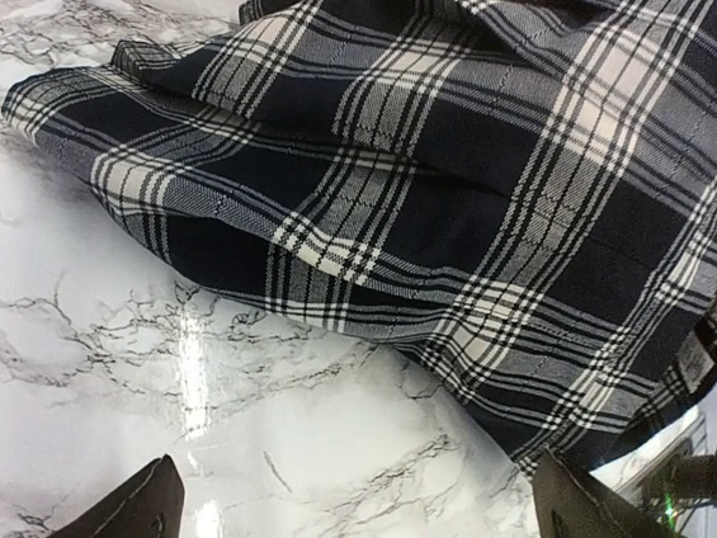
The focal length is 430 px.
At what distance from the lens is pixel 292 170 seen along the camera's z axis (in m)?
0.18

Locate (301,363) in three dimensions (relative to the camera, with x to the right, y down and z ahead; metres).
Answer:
(-0.032, 0.053, 0.236)

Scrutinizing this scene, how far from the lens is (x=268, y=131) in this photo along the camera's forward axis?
0.19 m

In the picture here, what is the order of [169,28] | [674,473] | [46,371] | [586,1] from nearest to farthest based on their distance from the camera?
[586,1], [46,371], [169,28], [674,473]

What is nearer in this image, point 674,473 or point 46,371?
point 46,371

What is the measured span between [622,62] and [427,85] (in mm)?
84

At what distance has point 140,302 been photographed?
7.89 inches

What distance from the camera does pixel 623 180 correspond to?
14.8 centimetres

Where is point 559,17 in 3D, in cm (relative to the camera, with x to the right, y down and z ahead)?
(9.0, -11.2, 15.4)

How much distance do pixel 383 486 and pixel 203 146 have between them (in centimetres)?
21.4

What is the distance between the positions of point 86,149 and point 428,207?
0.15 m

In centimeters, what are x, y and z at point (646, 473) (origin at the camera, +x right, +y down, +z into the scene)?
(35.2, 25.1, 40.1)

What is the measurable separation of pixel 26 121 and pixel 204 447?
188mm

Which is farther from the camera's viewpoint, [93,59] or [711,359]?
[93,59]

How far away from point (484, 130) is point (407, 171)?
1.45 inches

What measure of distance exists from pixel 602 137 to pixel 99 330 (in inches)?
9.60

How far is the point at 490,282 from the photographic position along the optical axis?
178 millimetres

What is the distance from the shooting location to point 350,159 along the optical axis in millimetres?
180

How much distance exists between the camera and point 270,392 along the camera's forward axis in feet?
0.73

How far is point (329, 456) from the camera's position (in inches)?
8.97

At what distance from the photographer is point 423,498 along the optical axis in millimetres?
249

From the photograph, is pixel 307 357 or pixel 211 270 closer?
pixel 211 270

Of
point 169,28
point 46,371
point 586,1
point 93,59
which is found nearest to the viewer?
point 586,1
